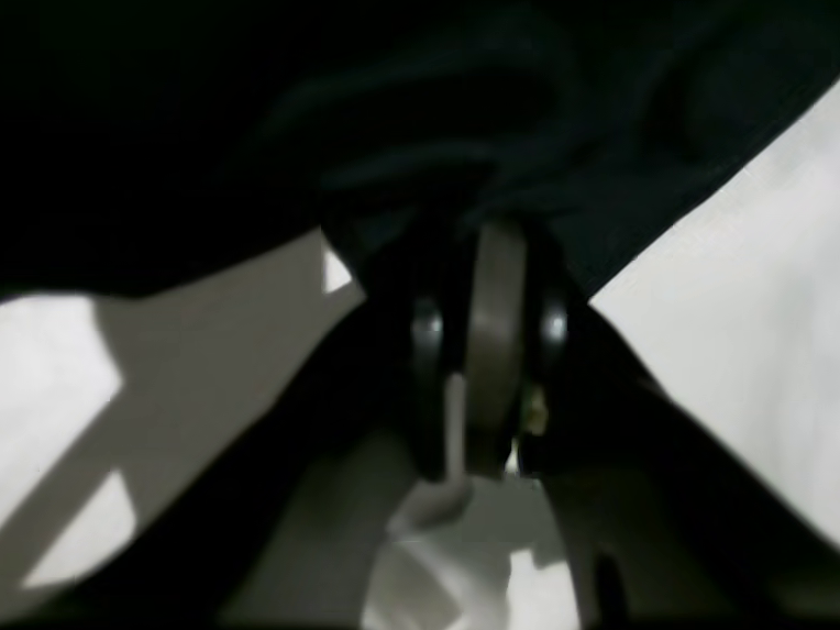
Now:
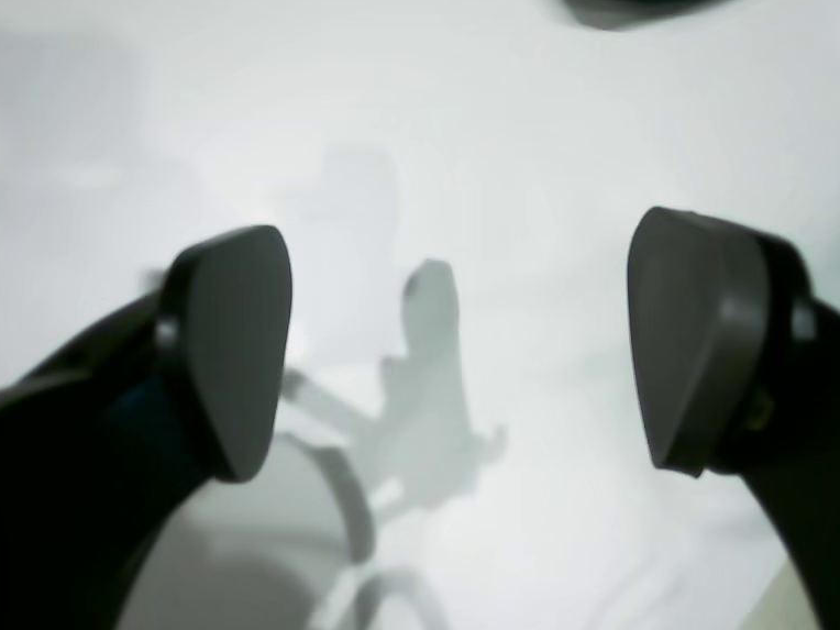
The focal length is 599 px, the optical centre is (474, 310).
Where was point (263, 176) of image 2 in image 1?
out of view
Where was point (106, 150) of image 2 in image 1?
out of view
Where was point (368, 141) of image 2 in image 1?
out of view
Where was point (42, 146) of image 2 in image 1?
out of view
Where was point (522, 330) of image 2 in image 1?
out of view
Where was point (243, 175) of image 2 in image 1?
out of view
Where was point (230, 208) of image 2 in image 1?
out of view
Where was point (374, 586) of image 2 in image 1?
out of view
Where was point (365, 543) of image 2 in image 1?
out of view
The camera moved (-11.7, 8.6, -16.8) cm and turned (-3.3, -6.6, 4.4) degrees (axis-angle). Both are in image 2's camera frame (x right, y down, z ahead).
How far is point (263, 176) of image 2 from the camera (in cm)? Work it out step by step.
Match in image 1: out of view, so can't triangulate
Depth by eye ≈ 22.6 cm
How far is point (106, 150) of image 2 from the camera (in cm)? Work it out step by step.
Match in image 1: out of view, so can't triangulate
Depth by eye ≈ 21.0 cm
